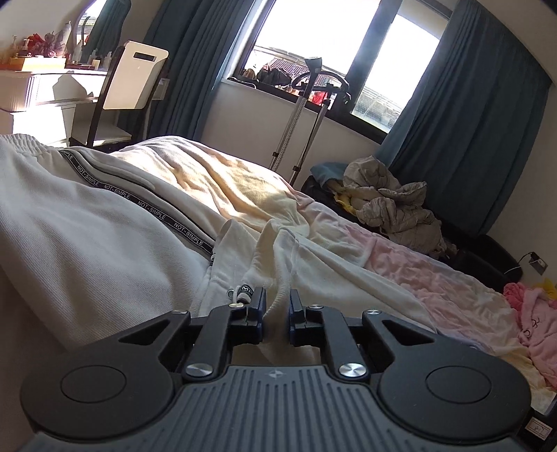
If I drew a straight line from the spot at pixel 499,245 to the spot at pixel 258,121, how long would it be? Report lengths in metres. ~1.992 meters
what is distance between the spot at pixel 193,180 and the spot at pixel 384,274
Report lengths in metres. ~0.419 meters
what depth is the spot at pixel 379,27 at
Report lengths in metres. ~1.328 meters
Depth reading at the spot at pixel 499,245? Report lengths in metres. ~1.418 meters
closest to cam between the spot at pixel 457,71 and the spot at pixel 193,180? the spot at pixel 193,180
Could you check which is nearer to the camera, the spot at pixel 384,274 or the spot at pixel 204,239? the spot at pixel 204,239
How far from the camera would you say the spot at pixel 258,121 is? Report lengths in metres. ~1.624 meters
